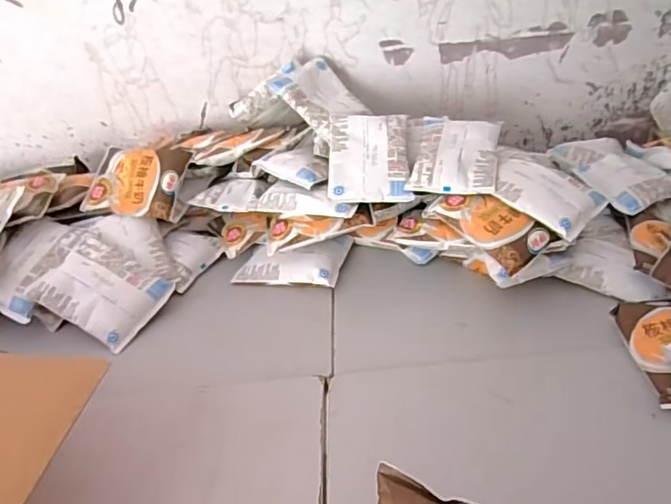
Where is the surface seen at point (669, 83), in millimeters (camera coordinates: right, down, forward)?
(481, -242, 741)

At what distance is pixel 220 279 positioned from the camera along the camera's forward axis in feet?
2.18

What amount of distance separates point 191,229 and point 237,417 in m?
0.32

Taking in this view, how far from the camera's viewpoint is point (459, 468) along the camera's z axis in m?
0.43

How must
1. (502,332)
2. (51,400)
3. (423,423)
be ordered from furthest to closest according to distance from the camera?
(502,332) → (423,423) → (51,400)

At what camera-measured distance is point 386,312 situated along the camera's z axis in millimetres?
581

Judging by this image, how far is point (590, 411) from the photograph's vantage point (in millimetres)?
442

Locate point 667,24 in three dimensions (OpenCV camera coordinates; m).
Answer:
(0.453, -0.311, 0.705)

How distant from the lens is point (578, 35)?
71.3 cm

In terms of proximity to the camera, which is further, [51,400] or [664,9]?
[664,9]

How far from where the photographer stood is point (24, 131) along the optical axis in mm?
793

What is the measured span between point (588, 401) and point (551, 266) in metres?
0.16

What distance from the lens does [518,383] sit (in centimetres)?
46.3

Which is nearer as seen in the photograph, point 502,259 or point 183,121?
point 502,259

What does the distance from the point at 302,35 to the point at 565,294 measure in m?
0.47

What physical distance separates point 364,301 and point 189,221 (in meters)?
0.28

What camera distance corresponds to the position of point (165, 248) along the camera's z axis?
675mm

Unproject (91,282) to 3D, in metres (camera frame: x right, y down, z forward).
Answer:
(-0.267, 0.033, 0.612)

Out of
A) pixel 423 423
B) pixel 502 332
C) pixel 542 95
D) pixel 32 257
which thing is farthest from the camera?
pixel 542 95

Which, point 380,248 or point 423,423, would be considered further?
point 380,248

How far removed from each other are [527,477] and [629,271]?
0.832ft

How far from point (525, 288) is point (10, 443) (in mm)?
478

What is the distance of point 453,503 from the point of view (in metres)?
0.27
